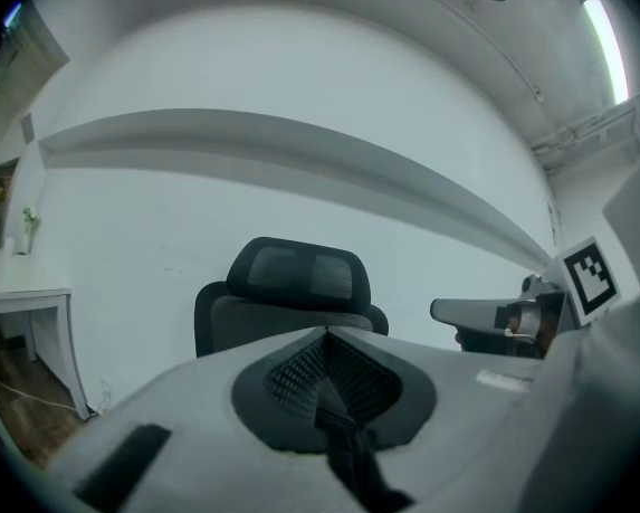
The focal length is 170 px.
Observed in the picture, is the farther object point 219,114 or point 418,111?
point 418,111

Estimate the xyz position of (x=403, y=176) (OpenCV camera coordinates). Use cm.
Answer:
(30.9, -29.3, 54.4)

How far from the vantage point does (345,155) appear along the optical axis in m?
0.506

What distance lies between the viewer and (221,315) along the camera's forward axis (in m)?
0.399

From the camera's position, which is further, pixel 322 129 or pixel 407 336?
pixel 407 336

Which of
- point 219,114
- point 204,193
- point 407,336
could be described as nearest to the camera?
point 219,114

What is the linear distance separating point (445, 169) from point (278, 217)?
0.606 m

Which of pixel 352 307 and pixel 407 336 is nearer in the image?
pixel 352 307

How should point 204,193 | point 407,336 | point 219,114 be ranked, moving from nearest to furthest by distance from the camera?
point 219,114, point 204,193, point 407,336

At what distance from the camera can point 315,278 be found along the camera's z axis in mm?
446

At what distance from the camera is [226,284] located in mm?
366

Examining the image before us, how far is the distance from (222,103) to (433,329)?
1086 millimetres

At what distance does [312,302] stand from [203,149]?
64.1cm

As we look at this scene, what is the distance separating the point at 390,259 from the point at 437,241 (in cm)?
26.2

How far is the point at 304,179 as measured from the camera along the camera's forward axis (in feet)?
1.751

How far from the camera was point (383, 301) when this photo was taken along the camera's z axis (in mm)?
556

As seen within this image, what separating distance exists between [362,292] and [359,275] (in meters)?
0.043

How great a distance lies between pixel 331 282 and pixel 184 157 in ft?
2.188

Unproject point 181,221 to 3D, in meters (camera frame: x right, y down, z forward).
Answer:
(-0.443, -0.107, 0.442)

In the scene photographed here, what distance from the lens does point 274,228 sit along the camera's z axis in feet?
1.648

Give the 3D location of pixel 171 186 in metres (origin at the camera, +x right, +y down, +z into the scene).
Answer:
(-0.511, -0.237, 0.438)

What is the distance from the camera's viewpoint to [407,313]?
57.3 centimetres

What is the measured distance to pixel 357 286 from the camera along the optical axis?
42.1 centimetres
